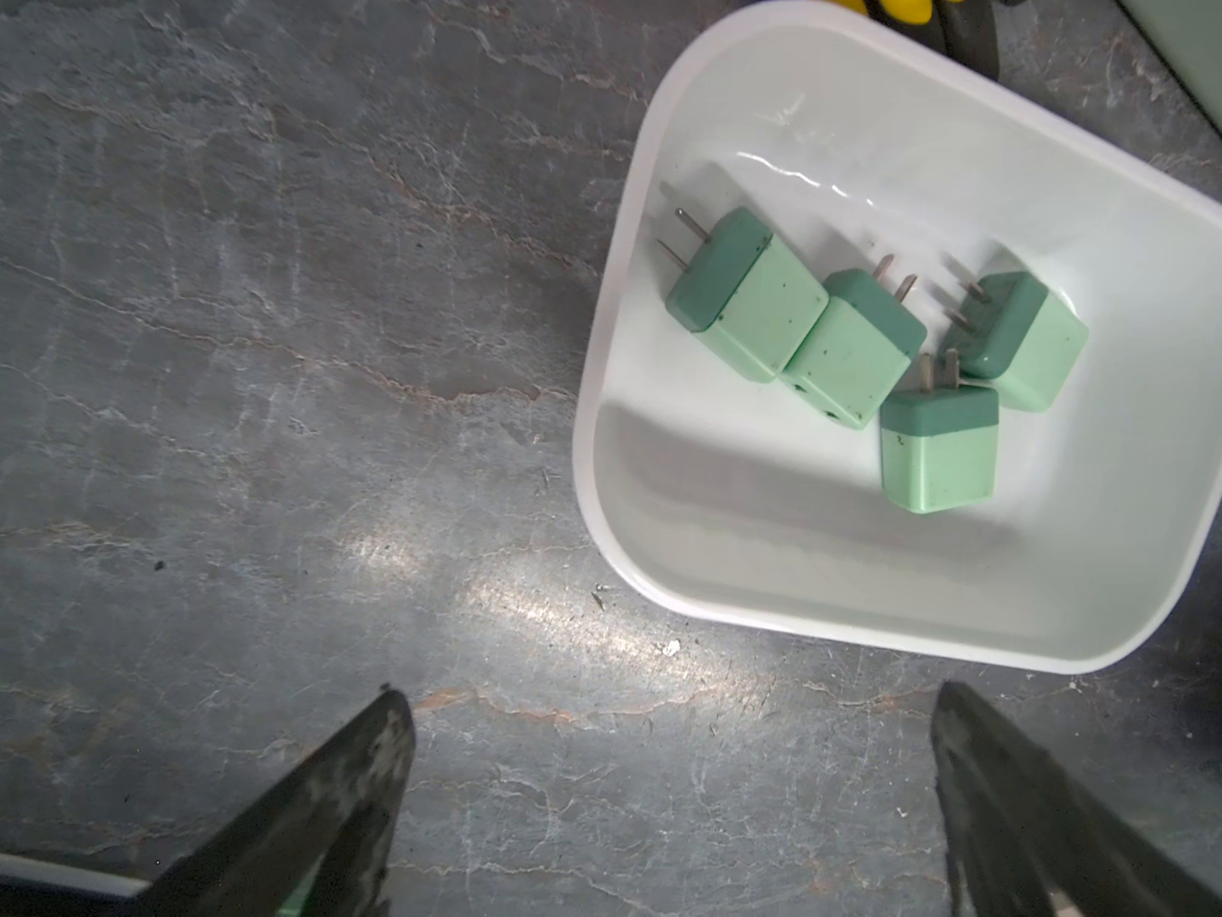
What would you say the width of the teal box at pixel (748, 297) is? 4.8 cm, roughly.
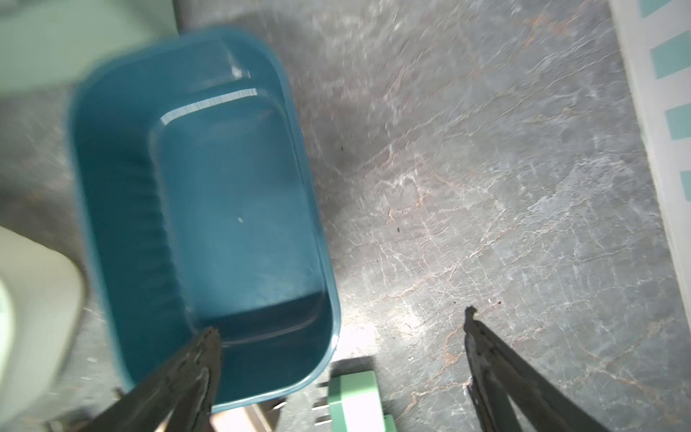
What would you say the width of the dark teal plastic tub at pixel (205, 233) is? 17.1 cm, roughly.
